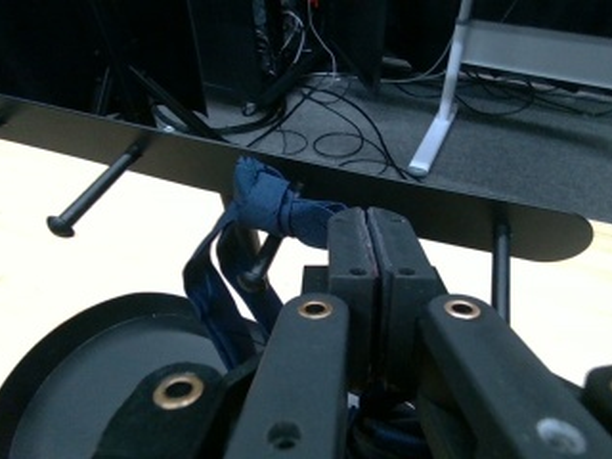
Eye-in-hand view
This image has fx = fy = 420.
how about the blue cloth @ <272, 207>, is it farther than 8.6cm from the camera Yes.
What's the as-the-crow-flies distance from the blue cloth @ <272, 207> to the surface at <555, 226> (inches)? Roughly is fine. 3in.
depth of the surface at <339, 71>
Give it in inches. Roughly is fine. 75in.
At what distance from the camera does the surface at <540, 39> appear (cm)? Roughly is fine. 126cm.
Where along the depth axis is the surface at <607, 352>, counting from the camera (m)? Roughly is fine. 0.28m.
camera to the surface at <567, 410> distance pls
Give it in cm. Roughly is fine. 5cm.
